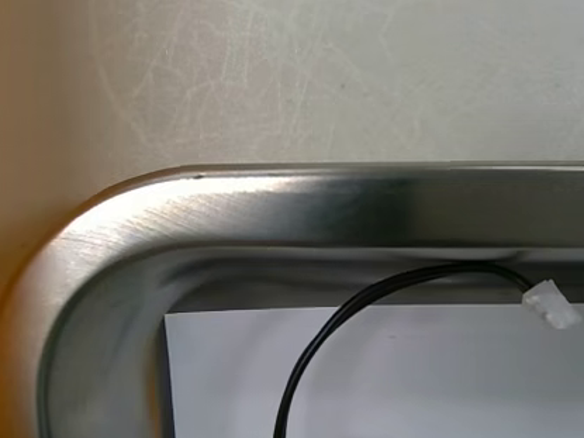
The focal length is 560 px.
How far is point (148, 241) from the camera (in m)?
0.084
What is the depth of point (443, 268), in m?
0.107
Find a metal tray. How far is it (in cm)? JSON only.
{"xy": [353, 202], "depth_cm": 8.1}
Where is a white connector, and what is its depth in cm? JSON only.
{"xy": [548, 304], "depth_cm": 11.2}
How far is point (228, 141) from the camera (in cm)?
11.1
